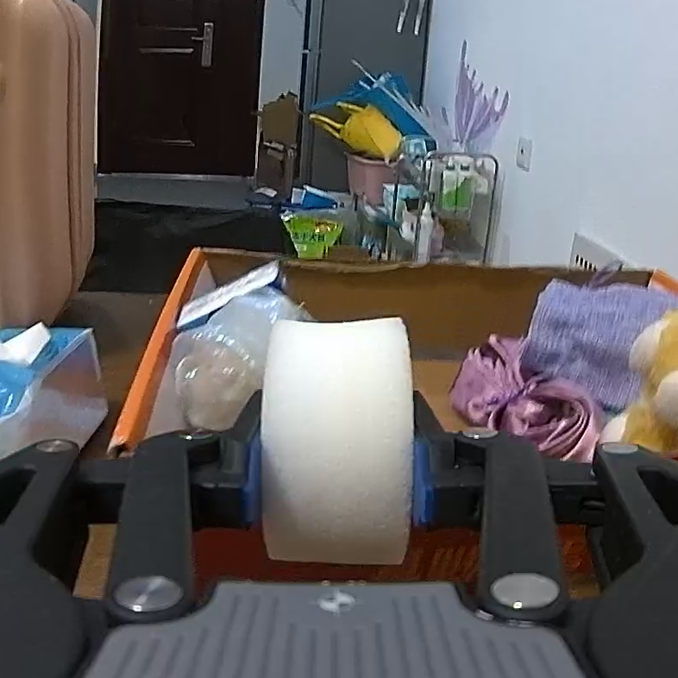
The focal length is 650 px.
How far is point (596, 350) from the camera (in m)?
0.31
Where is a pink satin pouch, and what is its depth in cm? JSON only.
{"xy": [520, 401], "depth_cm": 30.6}
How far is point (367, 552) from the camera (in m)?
0.11
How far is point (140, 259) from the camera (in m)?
1.17
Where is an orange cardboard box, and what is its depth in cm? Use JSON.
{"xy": [149, 362], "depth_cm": 24.9}
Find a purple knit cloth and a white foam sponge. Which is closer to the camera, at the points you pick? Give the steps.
Purple knit cloth: pixel (593, 336), depth ≈ 31.7 cm
White foam sponge: pixel (339, 431), depth ≈ 11.6 cm
Compare the depths: 11.6 < 31.7
Closer: white foam sponge
